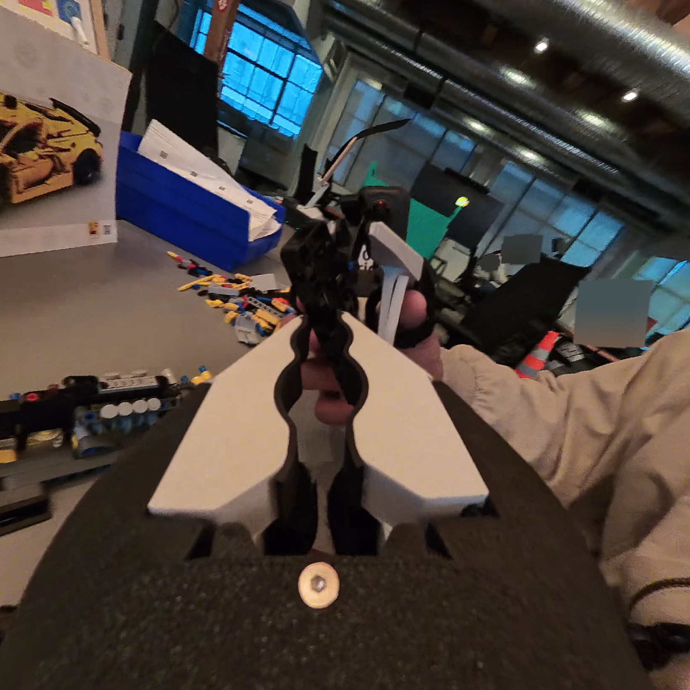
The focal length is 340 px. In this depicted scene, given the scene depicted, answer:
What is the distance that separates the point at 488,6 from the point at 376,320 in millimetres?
4110

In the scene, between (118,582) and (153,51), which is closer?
(118,582)

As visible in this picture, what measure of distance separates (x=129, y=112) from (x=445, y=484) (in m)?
0.857

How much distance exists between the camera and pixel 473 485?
6.9 centimetres

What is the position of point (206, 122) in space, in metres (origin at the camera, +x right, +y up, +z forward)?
(-0.594, 0.940, 1.428)

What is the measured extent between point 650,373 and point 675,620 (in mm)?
216

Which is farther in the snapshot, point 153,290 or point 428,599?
point 153,290

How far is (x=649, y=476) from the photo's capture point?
311 mm

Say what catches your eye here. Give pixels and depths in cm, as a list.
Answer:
- grey table [52, 316]: 27.3 cm
- beige sleeve [579, 447]: 37.4 cm
- black brick assembly [322, 281]: 12.9 cm
- blue bin [184, 206]: 49.0 cm

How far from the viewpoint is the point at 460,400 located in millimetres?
90

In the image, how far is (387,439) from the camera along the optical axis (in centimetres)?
7.8

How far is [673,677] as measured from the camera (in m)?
0.203

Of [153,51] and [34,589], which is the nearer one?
[34,589]

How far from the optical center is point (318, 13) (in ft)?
16.384

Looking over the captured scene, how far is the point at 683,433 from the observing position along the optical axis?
304mm

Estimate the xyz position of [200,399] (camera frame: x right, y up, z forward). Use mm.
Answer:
(-38, -15, 87)

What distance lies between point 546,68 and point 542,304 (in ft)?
15.196

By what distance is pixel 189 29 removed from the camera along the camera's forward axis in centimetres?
472.5
